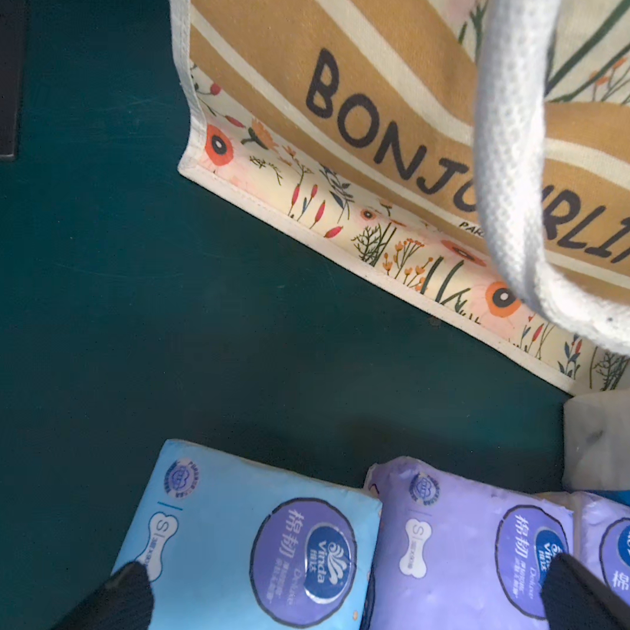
Which way should the gripper drift, right or left, to bump into the purple pack at <469, 540>?
[A] left [B] right
Answer: [B] right
From the camera's point of view, which way should the gripper move to reach the purple pack at <469, 540>, left or right?
[A] left [B] right
Answer: [B] right
